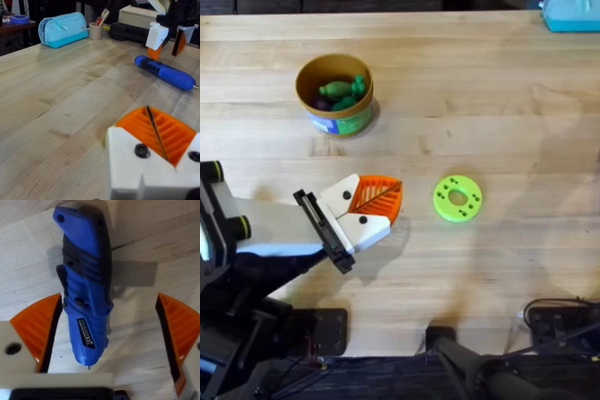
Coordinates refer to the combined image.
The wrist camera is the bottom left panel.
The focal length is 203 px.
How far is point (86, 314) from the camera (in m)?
0.231
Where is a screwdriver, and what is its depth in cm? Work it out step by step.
Location: (84, 283)
Endpoints: (63, 287), (110, 284)
Size in the image = √((110 − 63)² + (287 − 284)²) = 47 px
Real size ≈ 5.1 cm
Depth = focal length × real size ÷ size in the image = 203 × 5.1 ÷ 47 = 22.0 cm
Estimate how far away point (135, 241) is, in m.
0.219
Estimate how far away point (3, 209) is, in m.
0.199
